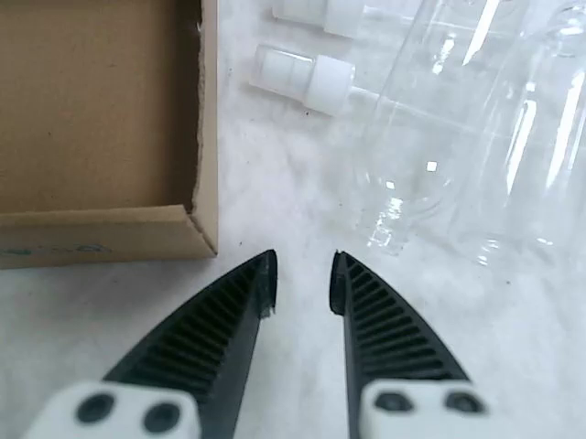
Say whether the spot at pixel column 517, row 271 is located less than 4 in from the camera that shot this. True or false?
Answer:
False.
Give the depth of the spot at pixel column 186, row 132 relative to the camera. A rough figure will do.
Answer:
18 cm.
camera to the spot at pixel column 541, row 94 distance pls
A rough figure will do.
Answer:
20 cm.
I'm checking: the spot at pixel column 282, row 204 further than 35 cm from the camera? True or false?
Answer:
False.
